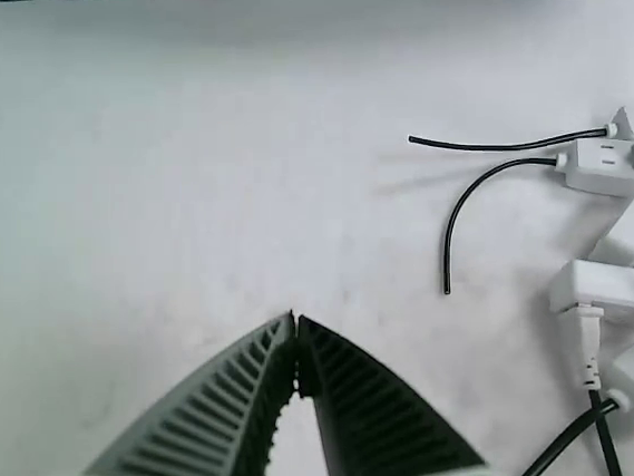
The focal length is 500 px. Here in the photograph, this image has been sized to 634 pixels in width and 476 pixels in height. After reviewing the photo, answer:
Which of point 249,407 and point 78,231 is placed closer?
point 249,407

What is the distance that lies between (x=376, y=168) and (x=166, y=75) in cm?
18.7

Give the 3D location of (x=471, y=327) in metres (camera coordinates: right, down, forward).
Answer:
(0.082, 0.047, 0.264)

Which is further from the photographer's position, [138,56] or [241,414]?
[138,56]

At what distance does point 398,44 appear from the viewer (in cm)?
38.5

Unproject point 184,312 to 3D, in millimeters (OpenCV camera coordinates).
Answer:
(-74, 42, 284)

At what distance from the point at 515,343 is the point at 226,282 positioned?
16.0 cm

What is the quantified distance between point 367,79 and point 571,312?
215 millimetres

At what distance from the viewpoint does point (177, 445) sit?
0.084 metres

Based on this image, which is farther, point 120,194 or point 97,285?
point 120,194

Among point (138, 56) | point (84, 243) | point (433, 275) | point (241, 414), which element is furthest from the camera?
point (138, 56)

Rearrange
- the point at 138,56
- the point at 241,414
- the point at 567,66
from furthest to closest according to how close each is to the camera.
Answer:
the point at 138,56, the point at 567,66, the point at 241,414

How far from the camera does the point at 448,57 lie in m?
0.373

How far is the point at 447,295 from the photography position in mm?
275

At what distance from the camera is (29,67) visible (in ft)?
1.357

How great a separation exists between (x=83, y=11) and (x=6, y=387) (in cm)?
33.1

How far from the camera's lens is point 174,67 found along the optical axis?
0.396 metres

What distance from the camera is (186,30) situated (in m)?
0.418

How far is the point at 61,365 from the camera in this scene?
0.901ft

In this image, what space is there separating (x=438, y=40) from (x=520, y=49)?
0.060 meters

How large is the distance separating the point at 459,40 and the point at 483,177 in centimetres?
13.5

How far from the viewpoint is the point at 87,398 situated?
0.865 feet

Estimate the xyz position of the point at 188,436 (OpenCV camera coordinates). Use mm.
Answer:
(-22, 34, 86)
